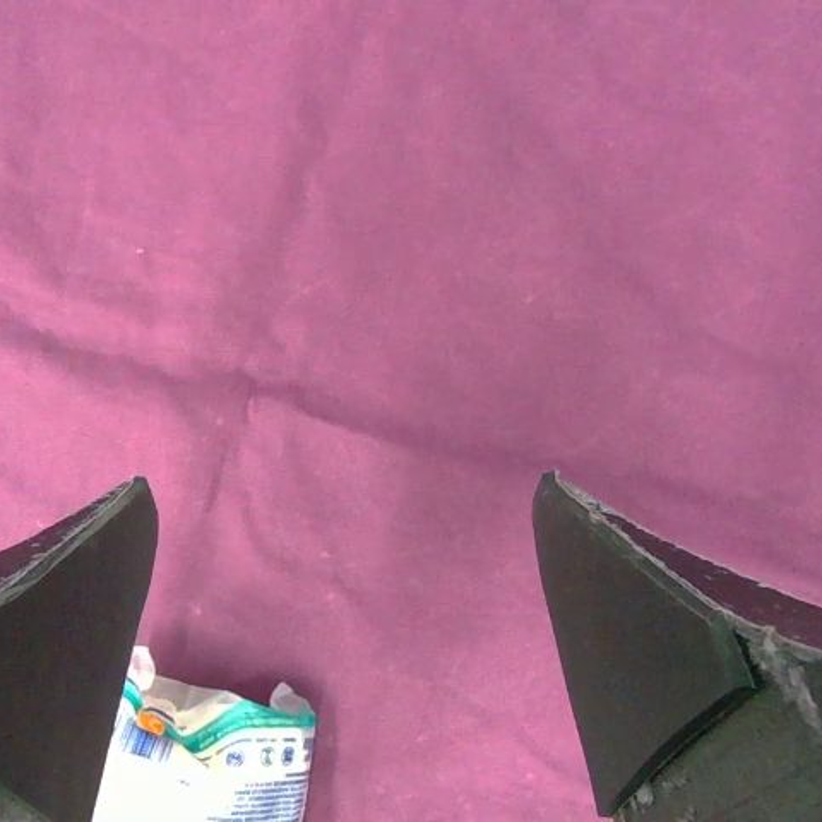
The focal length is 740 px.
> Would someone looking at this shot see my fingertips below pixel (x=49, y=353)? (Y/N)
Y
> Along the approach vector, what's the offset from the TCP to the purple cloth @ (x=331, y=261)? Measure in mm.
approx. 111 millimetres
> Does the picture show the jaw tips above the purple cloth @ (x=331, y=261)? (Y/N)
N
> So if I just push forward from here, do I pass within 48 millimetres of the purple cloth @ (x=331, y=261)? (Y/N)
Y
